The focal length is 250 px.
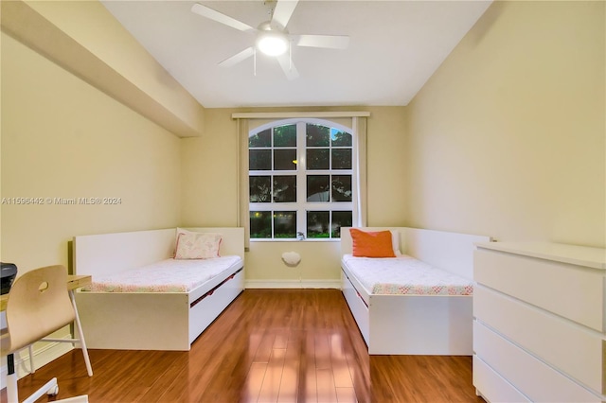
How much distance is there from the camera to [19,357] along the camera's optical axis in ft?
5.37

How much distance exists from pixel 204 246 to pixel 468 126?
3190mm

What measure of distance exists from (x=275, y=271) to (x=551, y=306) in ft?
10.1

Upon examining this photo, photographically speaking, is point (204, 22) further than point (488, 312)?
Yes

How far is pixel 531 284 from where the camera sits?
3.60ft

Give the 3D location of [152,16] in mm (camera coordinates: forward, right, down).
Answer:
(1940, -1152, -1421)

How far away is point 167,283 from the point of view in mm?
2070

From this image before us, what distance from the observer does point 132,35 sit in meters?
2.13

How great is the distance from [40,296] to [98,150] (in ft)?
4.71

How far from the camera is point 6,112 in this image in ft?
5.22

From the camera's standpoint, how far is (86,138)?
217cm

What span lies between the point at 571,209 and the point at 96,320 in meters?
3.25

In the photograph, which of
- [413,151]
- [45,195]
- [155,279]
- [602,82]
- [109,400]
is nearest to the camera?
[602,82]

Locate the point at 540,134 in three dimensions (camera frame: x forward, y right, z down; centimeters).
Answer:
(147, 138, -39)

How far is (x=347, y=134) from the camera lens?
398cm

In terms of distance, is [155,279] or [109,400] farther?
[155,279]

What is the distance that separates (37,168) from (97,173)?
503mm

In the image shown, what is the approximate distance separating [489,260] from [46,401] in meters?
2.58

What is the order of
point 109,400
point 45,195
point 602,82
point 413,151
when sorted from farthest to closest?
point 413,151, point 45,195, point 109,400, point 602,82

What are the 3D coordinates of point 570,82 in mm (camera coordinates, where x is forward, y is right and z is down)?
(1296, 1372, -609)

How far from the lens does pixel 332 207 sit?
390 cm

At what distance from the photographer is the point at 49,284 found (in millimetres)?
1394

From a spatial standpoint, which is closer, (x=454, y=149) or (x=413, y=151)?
(x=454, y=149)
